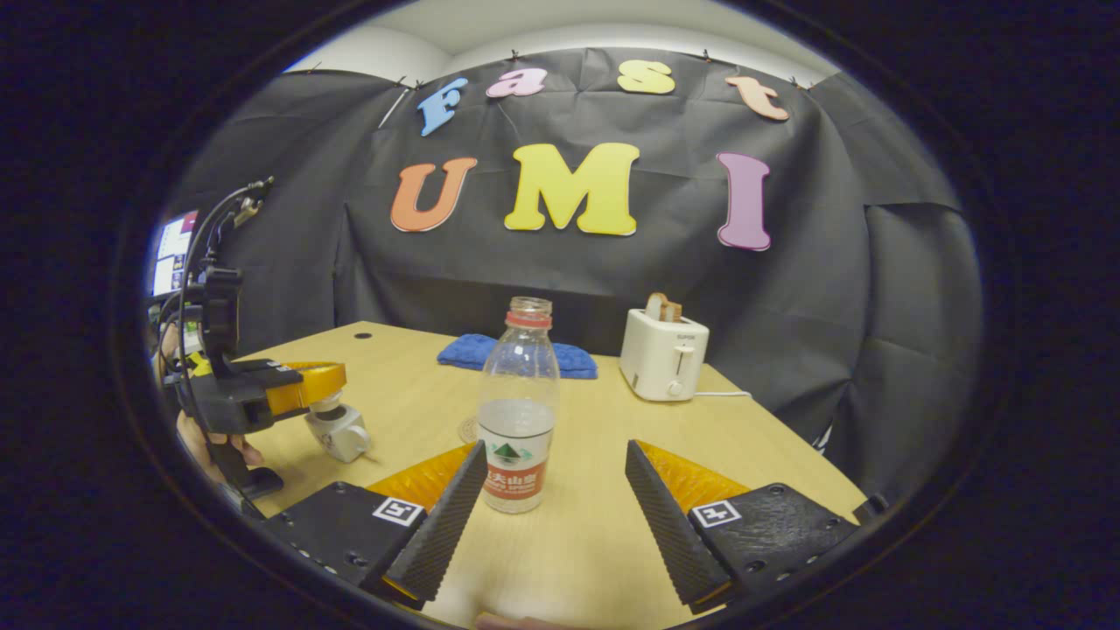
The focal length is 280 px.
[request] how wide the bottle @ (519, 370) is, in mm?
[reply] 54
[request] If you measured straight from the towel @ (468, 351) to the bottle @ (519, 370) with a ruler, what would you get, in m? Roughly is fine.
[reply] 0.43
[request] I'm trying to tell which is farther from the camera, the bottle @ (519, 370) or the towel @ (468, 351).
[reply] towel
